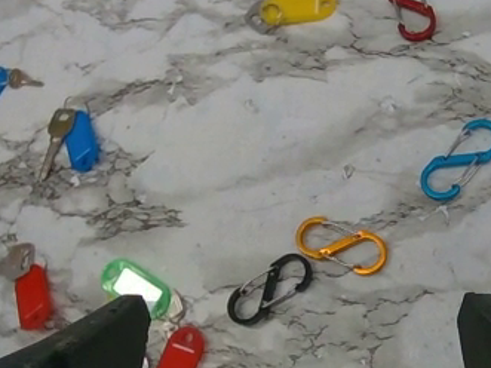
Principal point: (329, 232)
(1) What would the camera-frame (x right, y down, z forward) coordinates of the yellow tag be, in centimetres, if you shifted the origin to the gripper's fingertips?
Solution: (-1.0, -16.0, 21.8)
